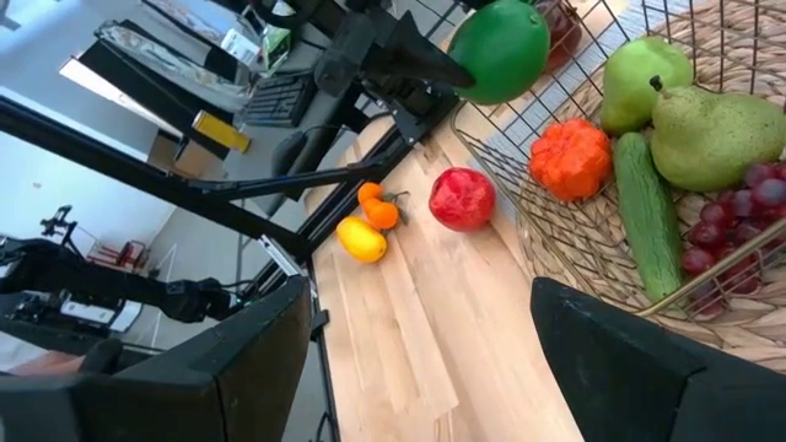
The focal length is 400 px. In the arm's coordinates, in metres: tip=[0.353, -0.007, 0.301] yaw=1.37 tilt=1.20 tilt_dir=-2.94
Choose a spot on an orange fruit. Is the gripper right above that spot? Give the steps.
Orange fruit: at (571, 157)
Going straight down, the gripper lands at: (707, 439)
Error right in the picture ≈ 0.003 m
Error up in the picture ≈ 0.231 m
Picture right, in the arm's axes = (cos(yaw), sin(yaw)) = (cos(1.37), sin(1.37)) = (0.199, 0.980)
Picture up, in the arm's axes = (-sin(yaw), cos(yaw)) = (-0.980, 0.199)
Move = error right * picture right + error up * picture up = 0.003 * (0.199, 0.980) + 0.231 * (-0.980, 0.199) = (-0.226, 0.049) m
Goal = tip + move = (0.353, -0.007) + (-0.226, 0.049) = (0.127, 0.042) m
Length of the move = sqrt((-0.226)^2 + 0.049^2) = 0.231 m
Lined up (within 0.02 m)? 0.231 >= 0.02, so no
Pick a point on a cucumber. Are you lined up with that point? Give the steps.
Cucumber: at (647, 227)
Going straight down, the gripper lands at: (707, 439)
Error right in the picture ≈ 0.031 m (measured parallel to the ground, though from here the point appears left of the landing spot)
Error up in the picture ≈ 0.144 m
Picture right, in the arm's axes = (cos(yaw), sin(yaw)) = (cos(1.37), sin(1.37)) = (0.199, 0.980)
Picture up, in the arm's axes = (-sin(yaw), cos(yaw)) = (-0.980, 0.199)
Move = error right * picture right + error up * picture up = 0.031 * (0.199, 0.980) + 0.144 * (-0.980, 0.199) = (-0.135, 0.059) m
Goal = tip + move = (0.353, -0.007) + (-0.135, 0.059) = (0.218, 0.052) m
Length of the move = sqrt((-0.135)^2 + 0.059^2) = 0.147 m
Lined up (within 0.02 m)? 0.147 >= 0.02, so no
